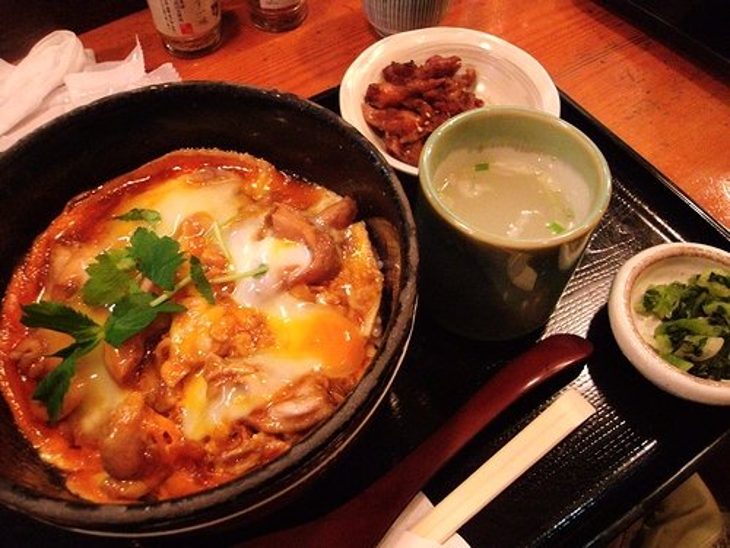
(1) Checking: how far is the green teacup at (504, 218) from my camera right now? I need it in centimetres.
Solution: 40 cm, roughly.
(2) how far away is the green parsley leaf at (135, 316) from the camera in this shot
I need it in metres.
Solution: I'd estimate 0.34 m.
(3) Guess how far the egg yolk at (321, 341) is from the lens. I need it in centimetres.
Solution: It's roughly 35 cm from the lens.
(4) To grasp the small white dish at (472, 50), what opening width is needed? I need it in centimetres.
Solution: 11 cm, roughly.
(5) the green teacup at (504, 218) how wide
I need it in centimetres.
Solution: 7 cm or so.
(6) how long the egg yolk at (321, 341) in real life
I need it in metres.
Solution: I'd guess 0.03 m.
